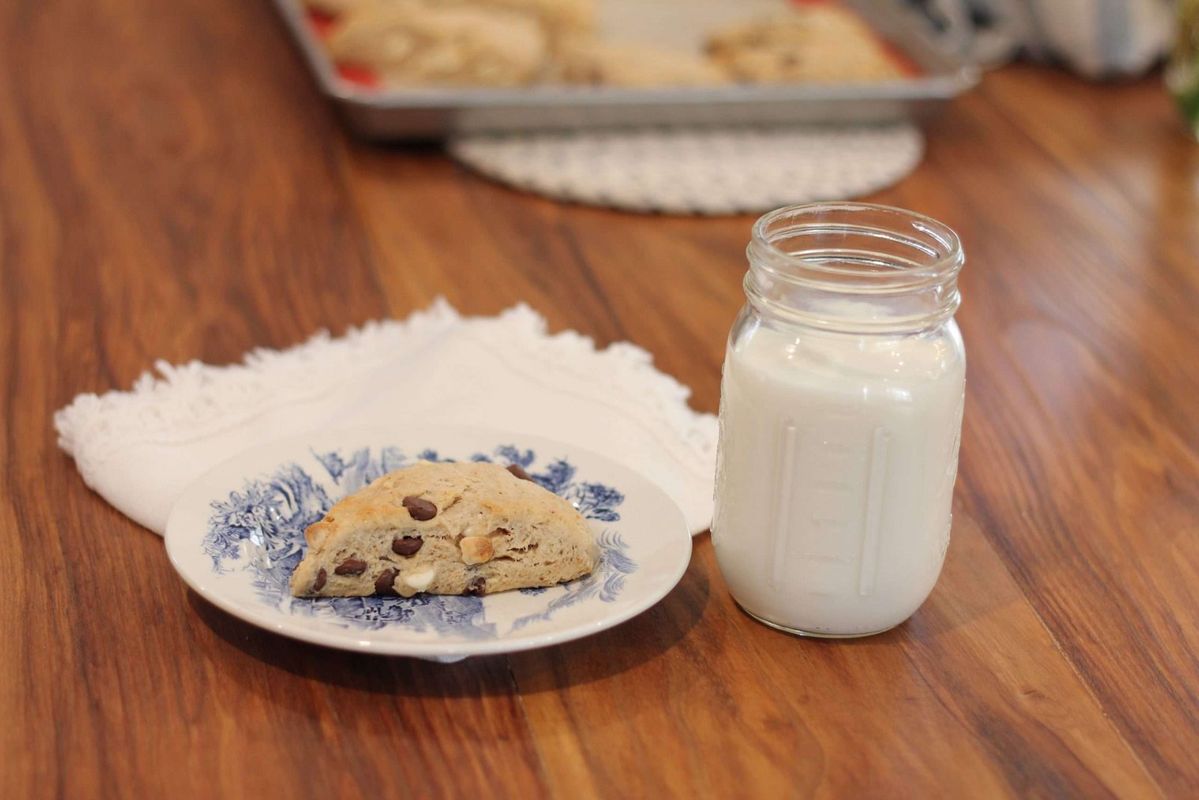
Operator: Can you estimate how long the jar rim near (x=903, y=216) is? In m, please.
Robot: I make the jar rim near (x=903, y=216) about 0.067 m.
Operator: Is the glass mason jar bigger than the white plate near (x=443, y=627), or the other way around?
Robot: The white plate is larger.
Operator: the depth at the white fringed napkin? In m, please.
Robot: Looks like 0.779 m.
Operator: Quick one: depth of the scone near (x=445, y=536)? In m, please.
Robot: The scone near (x=445, y=536) sits about 0.635 m away.
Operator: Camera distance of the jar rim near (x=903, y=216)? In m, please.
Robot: Depth: 0.661 m.
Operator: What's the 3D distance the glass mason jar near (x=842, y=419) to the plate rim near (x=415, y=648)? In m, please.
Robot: Best guess: 0.149 m.
